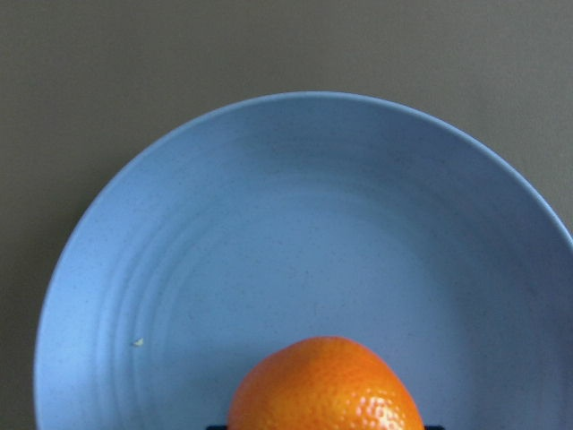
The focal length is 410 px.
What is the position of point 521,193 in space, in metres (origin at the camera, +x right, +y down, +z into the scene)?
(0.088, -0.007, 0.156)

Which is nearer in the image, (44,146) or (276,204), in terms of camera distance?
(276,204)

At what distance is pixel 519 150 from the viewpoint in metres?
0.187

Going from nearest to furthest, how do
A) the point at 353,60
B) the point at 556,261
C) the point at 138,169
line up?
the point at 556,261 → the point at 138,169 → the point at 353,60

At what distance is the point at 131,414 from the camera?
18.6 cm

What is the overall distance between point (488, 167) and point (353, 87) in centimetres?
7.4

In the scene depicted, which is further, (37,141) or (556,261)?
(37,141)

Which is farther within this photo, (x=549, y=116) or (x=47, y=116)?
(x=47, y=116)

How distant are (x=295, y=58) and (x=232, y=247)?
0.097 m

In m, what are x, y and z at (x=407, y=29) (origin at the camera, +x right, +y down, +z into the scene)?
(0.057, -0.088, 0.198)

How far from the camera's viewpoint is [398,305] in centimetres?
18.3

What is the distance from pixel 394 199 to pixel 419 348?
66 mm

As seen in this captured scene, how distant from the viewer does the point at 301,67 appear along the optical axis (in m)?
0.203

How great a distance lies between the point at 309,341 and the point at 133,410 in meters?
0.100

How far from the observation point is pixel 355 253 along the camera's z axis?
18.8cm

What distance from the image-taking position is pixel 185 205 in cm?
19.0

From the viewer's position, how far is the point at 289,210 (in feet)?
0.631

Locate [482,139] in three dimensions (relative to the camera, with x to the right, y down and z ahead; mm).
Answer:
(89, -34, 189)

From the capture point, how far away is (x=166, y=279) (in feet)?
0.638

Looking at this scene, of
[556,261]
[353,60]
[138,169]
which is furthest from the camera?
[353,60]

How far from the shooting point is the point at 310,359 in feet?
0.436

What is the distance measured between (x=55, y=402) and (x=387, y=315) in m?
0.147

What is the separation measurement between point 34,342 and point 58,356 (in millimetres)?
42
